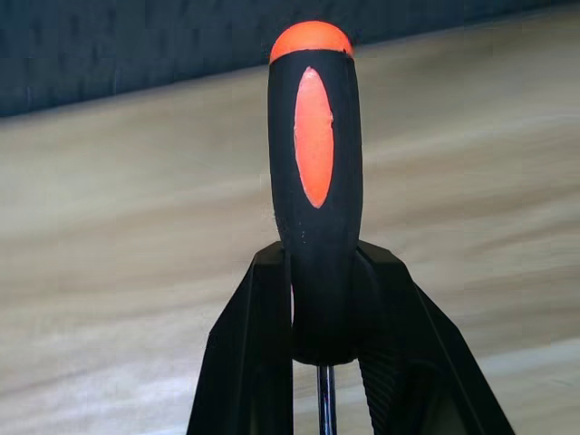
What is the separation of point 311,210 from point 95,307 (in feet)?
0.617

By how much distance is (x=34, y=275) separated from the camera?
8.93 inches

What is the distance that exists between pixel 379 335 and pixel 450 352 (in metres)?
0.013

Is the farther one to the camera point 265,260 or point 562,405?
point 562,405

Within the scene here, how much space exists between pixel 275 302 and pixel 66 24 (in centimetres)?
29.0

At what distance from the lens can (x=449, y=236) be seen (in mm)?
212

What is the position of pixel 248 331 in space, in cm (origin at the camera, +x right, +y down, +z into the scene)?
(-0.7, 2.0, 6.4)

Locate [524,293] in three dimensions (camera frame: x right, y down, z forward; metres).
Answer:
(0.129, 0.041, 0.196)

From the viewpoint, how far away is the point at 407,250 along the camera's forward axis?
21.1 cm

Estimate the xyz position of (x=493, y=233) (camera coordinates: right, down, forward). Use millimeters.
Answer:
(120, 9, 211)

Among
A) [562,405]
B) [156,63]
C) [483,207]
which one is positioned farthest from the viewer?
[156,63]

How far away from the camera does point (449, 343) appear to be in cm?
6.3

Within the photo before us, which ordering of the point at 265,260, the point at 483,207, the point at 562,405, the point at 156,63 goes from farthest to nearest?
the point at 156,63 > the point at 483,207 > the point at 562,405 > the point at 265,260

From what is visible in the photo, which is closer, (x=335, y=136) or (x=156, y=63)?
(x=335, y=136)

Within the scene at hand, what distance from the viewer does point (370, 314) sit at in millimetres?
72

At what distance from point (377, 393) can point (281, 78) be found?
73 mm

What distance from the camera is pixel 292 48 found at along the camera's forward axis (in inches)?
3.31

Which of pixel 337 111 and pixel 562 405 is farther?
pixel 562 405

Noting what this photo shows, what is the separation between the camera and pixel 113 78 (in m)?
0.291

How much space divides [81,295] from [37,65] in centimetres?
19.0

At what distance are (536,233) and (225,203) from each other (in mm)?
190

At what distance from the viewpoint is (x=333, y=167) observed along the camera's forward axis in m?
0.082

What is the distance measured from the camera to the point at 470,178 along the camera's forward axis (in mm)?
226
